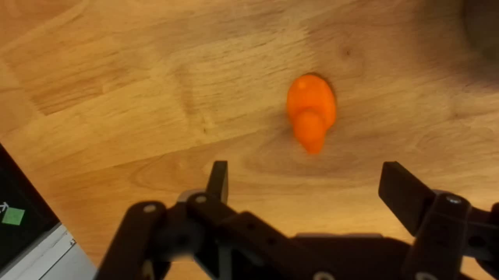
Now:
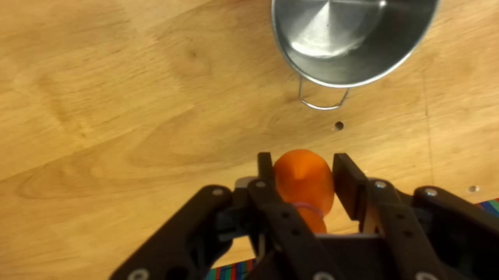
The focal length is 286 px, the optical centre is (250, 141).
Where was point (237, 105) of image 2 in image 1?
[385, 115]
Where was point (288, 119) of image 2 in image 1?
[447, 139]
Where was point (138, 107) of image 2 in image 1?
[268, 107]
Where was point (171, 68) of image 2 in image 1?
[317, 67]
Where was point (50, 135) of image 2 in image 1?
[173, 127]
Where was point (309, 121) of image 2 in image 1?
[476, 145]
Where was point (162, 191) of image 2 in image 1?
[271, 200]
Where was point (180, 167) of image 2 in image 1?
[297, 177]
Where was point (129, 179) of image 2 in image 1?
[239, 182]
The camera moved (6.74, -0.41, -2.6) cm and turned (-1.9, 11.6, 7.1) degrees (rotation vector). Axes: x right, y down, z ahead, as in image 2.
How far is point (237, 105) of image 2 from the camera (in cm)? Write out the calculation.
In image 1: (385, 115)
Lens distortion: small
Corrected for the turn = (385, 115) rotated by (1.9, -11.6, -7.1) degrees = (316, 95)
Disparity in x = 316 - 237 = 79 px
Pixels from centre = 316 - 250 = 66 px
Depth = (focal length × move right - pixels from centre × move ahead) / disparity = (286 × 6.74 - 66 × (-2.6)) / 79 = (1927.64 - (-171.6)) / 79 = 2099.24 / 79 = 26.6 cm
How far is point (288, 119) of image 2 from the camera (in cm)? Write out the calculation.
In image 1: (447, 139)
Lens distortion: small
Corrected for the turn = (447, 139) rotated by (1.9, -11.6, -7.1) degrees = (370, 112)
Disparity in x = 370 - 288 = 82 px
Pixels from centre = 370 - 250 = 120 px
Depth = (focal length × move right - pixels from centre × move ahead) / disparity = (286 × 6.74 - 120 × (-2.6)) / 82 = (1927.64 - (-312)) / 82 = 2239.64 / 82 = 27.3 cm
